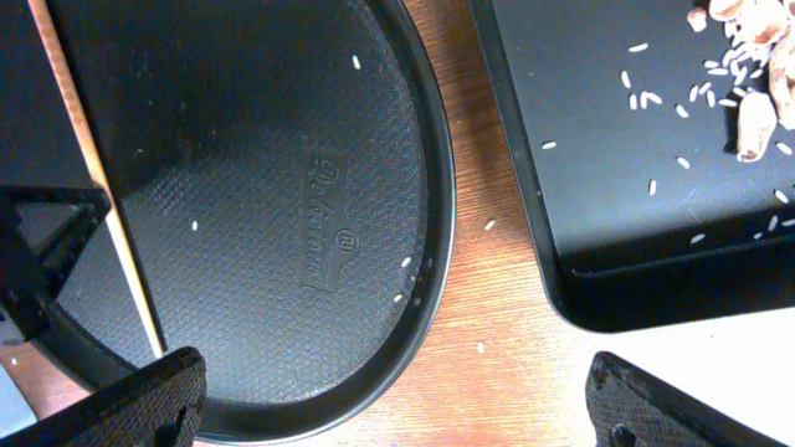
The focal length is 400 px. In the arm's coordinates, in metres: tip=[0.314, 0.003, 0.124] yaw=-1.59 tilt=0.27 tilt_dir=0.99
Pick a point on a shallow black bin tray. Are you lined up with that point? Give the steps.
Shallow black bin tray: pixel (584, 286)
Going straight down, the gripper lands at: (448, 230)
Offset right in the picture ≈ 0.069 m
Offset up in the picture ≈ -0.027 m
Picture right, in the arm's axes = (cos(yaw), sin(yaw)) = (cos(-1.59), sin(-1.59)) = (-0.019, -1.000)
Picture up, in the arm's axes = (-sin(yaw), cos(yaw)) = (1.000, -0.019)
Move = offset right × picture right + offset up × picture up = 0.069 × (-0.019, -1.000) + (-0.027) × (1.000, -0.019) = (-0.028, -0.068) m
New position = tip + move = (0.314, 0.003) + (-0.028, -0.068) = (0.286, -0.065) m
Distance to move = √((-0.028)² + (-0.068)²) = 0.074 m
Lined up (within 0.02 m)? 0.074 ≥ 0.02, so no
